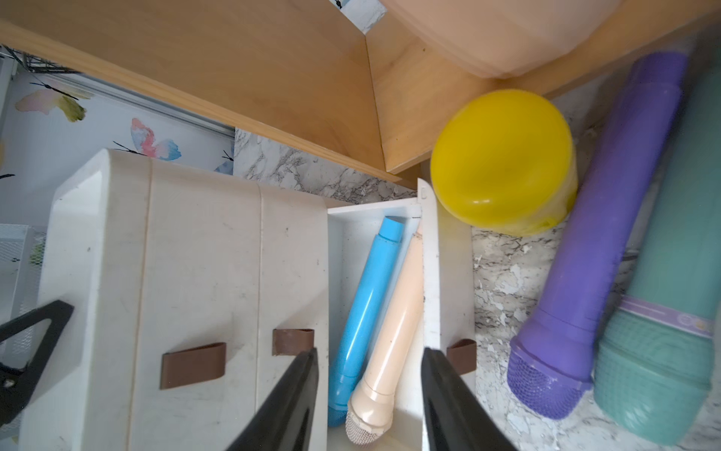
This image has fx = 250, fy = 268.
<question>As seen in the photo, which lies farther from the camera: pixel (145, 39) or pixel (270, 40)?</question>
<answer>Pixel (270, 40)</answer>
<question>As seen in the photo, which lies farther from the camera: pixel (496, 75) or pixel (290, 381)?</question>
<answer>Pixel (496, 75)</answer>
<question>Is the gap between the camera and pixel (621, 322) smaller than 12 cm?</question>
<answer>Nope</answer>
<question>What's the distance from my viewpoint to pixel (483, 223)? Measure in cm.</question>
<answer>Approximately 14.5 cm</answer>
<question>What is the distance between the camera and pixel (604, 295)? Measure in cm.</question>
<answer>Approximately 16.3 cm</answer>
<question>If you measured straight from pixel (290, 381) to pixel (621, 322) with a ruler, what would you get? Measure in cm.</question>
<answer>Approximately 19.7 cm</answer>
